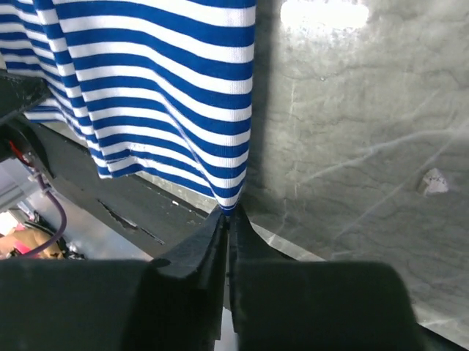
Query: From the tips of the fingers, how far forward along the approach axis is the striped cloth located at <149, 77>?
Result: Around 0.8 in to go.
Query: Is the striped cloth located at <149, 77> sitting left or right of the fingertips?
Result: The striped cloth located at <149, 77>? left.
